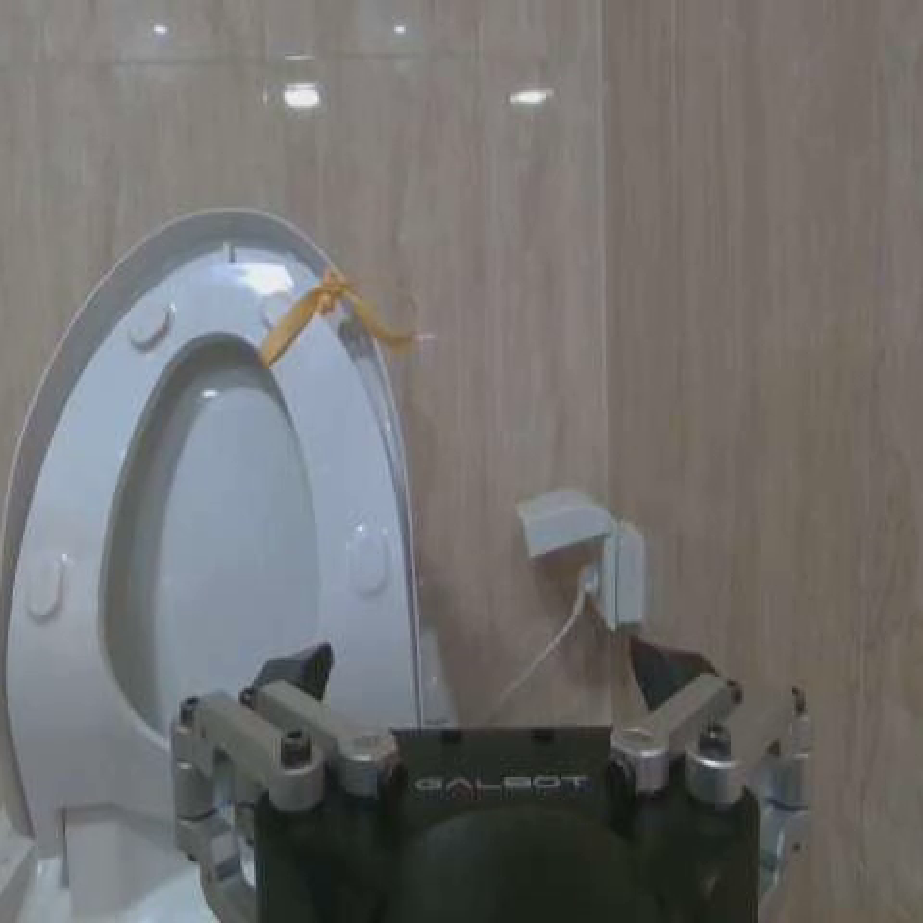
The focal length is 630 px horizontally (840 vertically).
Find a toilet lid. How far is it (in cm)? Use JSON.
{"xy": [208, 500], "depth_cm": 62.5}
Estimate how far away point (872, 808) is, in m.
0.41
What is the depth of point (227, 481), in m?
0.63
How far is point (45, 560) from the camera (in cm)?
56.0
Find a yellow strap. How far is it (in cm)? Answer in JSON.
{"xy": [335, 289], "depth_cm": 60.5}
